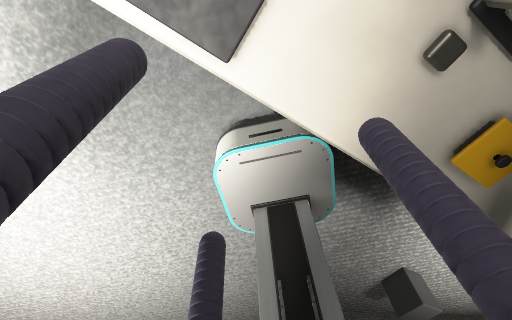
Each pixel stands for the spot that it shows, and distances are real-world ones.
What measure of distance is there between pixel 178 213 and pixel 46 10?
108.3 cm

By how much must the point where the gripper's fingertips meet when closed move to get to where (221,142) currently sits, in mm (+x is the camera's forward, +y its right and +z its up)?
(1014, -142, 72)

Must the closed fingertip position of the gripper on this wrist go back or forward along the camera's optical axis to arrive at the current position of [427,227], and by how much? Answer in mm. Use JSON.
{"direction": "back", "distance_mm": 59}

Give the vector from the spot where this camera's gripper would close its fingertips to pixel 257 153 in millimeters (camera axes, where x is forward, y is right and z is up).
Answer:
(897, 13, 22)

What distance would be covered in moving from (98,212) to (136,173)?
0.390 meters

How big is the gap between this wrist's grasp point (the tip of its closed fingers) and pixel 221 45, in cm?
25.1

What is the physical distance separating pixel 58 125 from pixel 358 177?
5.061ft

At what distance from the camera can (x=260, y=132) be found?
1096 mm

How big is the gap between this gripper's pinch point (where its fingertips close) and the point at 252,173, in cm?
95.3

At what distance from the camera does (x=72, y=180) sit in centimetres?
138.7

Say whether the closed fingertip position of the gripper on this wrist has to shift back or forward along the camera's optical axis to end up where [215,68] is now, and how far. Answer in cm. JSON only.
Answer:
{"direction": "forward", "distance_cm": 23.7}

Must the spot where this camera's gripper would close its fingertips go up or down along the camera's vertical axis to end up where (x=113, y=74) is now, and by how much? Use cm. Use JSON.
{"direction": "up", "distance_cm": 2.2}

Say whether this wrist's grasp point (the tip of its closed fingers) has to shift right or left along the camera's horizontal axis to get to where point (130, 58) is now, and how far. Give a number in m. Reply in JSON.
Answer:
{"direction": "left", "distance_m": 0.036}

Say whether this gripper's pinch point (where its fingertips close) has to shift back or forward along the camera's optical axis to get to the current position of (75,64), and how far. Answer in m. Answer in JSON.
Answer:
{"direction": "back", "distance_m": 0.071}

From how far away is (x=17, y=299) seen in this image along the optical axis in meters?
1.980

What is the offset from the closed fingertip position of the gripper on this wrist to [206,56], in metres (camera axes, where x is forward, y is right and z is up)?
(0.226, -0.061, 0.139)

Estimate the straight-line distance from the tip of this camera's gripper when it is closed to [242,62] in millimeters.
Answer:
269

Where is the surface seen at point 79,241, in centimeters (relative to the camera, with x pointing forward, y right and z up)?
(165.4, -109.4, -50.5)

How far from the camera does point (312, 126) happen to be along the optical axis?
1.437ft

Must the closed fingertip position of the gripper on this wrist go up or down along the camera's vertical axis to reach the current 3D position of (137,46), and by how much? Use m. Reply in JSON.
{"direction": "up", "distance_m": 0.039}
